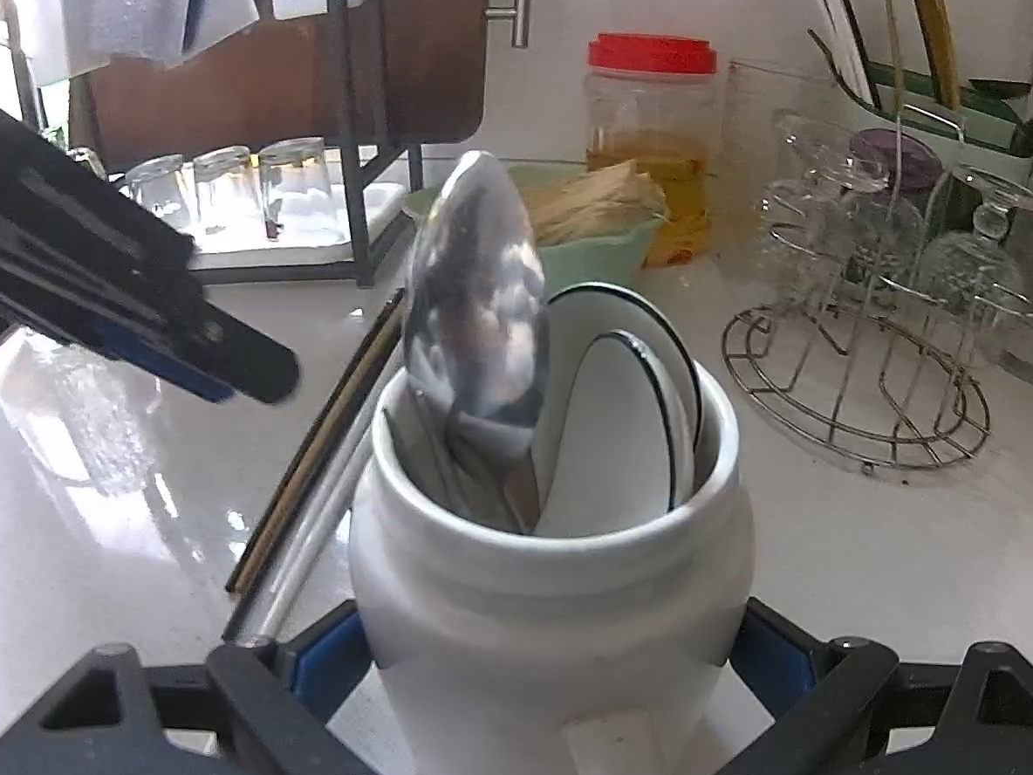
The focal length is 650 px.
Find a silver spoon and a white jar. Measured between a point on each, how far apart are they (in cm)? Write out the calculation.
Silver spoon: at (476, 314), depth: about 9.2 cm
White jar: at (530, 661), depth: about 8.9 cm
Offset in the image plane: about 5.0 cm
Depth offset = 9.2 - 8.9 = 0.3 cm
Total distance = sqrt(offset in the image plane^2 + depth offset^2) = sqrt(5.0^2 + 0.3^2) = 5.0 cm
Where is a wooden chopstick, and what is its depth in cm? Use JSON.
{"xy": [321, 440], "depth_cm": 30.0}
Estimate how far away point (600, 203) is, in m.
0.335
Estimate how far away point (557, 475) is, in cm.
11.2
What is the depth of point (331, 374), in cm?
34.8
